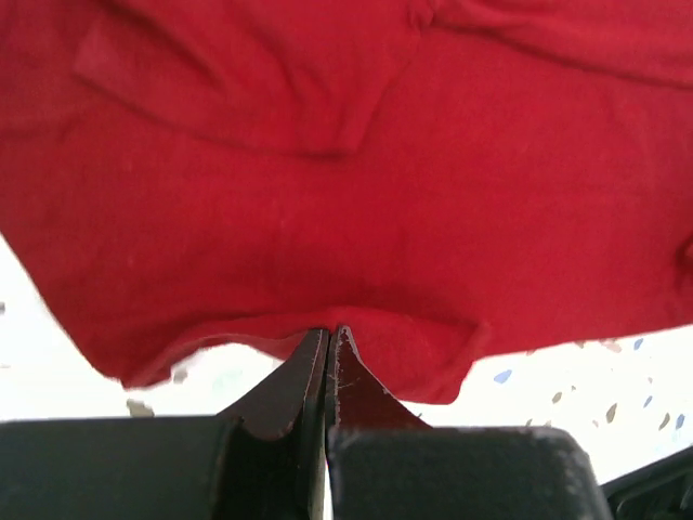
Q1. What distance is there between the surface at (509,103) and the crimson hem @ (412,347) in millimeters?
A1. 186 mm

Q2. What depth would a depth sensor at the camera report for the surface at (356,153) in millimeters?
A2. 262 mm

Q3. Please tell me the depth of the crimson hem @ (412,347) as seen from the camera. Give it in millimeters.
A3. 266 mm

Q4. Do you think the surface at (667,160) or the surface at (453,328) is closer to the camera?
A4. The surface at (453,328)

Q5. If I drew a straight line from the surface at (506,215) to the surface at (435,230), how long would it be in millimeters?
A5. 60 mm

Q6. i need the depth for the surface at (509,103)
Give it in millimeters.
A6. 300 mm

